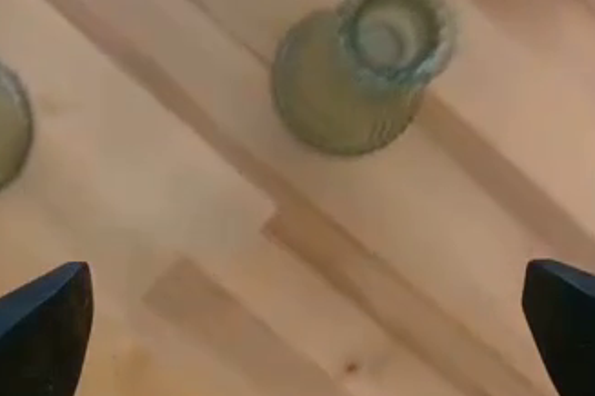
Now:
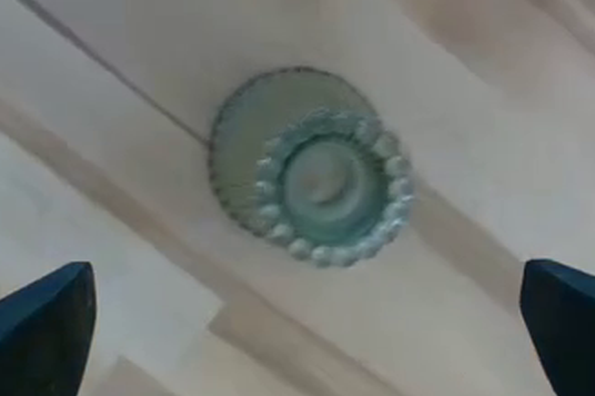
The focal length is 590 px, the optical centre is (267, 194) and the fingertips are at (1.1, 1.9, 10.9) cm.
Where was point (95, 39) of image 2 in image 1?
out of view
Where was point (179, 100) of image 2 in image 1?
[251, 32]
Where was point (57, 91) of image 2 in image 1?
[151, 19]
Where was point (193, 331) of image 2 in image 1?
[247, 233]
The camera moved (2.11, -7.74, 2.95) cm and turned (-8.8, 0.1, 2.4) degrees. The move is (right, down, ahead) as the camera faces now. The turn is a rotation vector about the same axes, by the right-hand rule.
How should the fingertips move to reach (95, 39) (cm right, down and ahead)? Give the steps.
Match in image 1: out of view, so can't triangulate
Depth: about 21.7 cm
Right of the camera = (x - centre x) * depth / focal length = (95 - 267) * 21.7 / 590 = -6.3 cm
Down from the camera = (y - centre y) * depth / focal length = (39 - 194) * 21.7 / 590 = -5.7 cm
Offset = (right, down, depth) - fingertips = (-6.3, -5.7, 21.7) - (1.1, 1.9, 10.9) = (-7.4, -7.6, 10.8) cm
Between the fingers? no
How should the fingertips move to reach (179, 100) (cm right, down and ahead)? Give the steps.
Match in image 1: (251, 32)
Lens distortion: small
Corrected for the turn = (251, 32) rotated by (8.8, -0.1, -2.4) degrees = (240, -70)
Shift in y = -70 - 100 = -170 px
Pixels from centre = -70 - 194 = -264 px
Depth = (focal length * move down - pixels from centre * move ahead) / shift = (590 * (-7.74) - (-264) * 2.95) / (-170) = (-4566.6 - (-778.8)) / (-170) = -3787.8 / (-170) = 22.3 cm
Right of the camera = (x - centre x) * depth / focal length = (179 - 267) * 22.3 / 590 = -3.3 cm
Down from the camera = (y - centre y) * depth / focal length = (100 - 194) * 22.3 / 590 = -3.6 cm
Offset = (right, down, depth) - fingertips = (-3.3, -3.6, 22.3) - (1.1, 1.9, 10.9) = (-4.4, -5.5, 11.4) cm
Between the fingers? no
